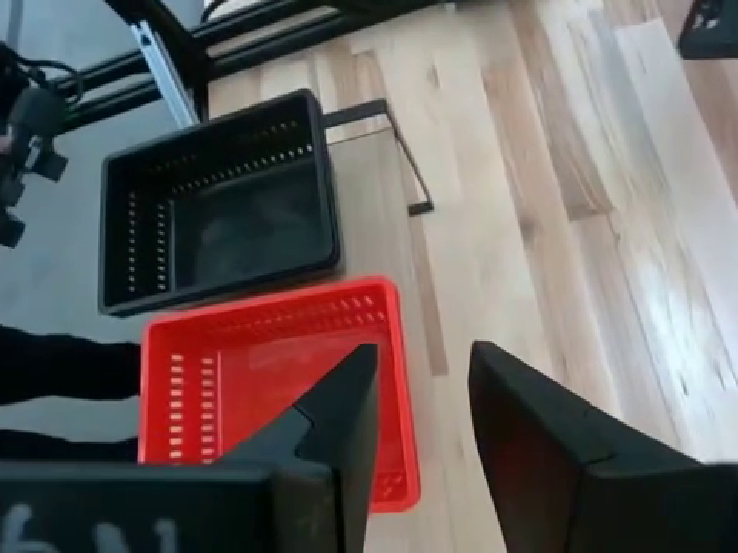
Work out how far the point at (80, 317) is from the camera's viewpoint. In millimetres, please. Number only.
1593
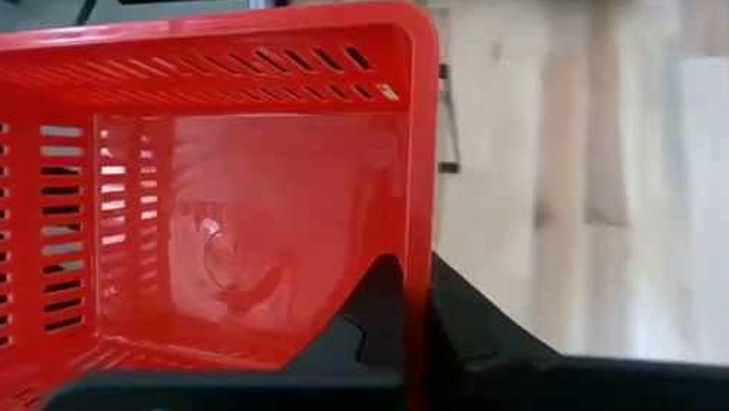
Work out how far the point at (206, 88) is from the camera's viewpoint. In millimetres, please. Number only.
158
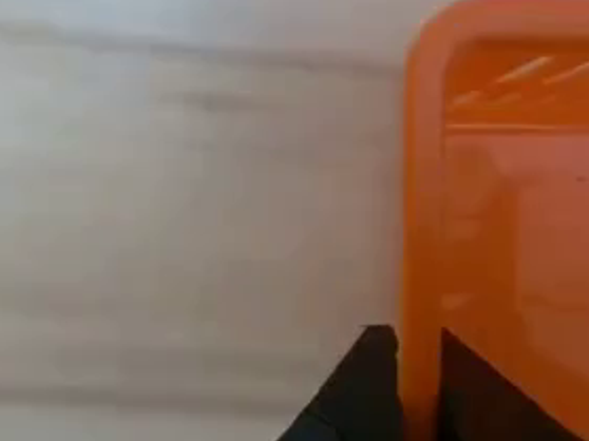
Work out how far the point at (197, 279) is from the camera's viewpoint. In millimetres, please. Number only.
140
